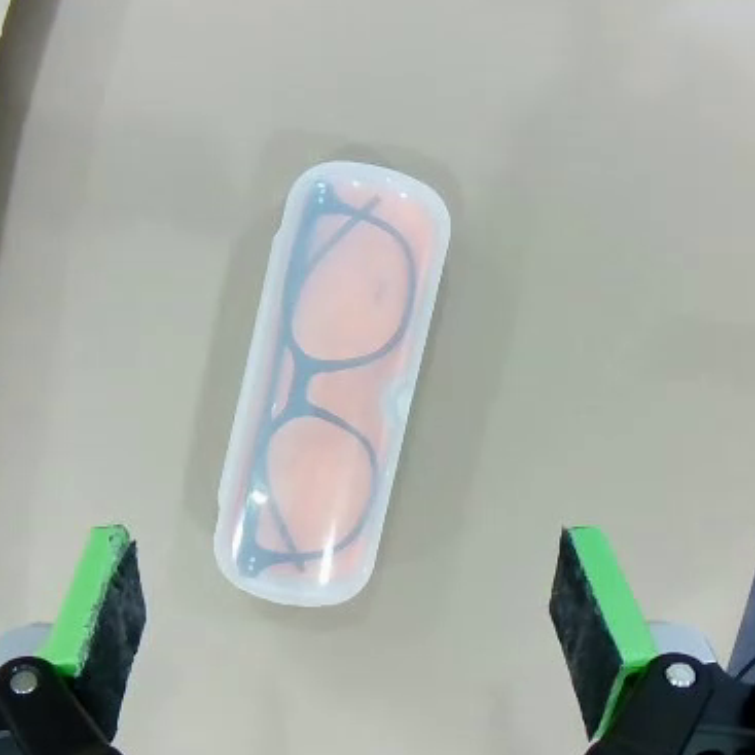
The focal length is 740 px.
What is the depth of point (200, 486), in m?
0.278
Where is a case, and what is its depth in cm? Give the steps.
Pixel: (330, 379)
Edges: (280, 603), (377, 167)
Span in pixels = sqrt((377 - 280)^2 + (603 - 167)^2) = 447 px
Physical span: about 17.3 cm
Distance from the camera = focal length * physical span / span in pixels = 740 * 17.3 / 447 = 28.6 cm
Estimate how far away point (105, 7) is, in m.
0.260
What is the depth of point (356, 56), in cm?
27.7
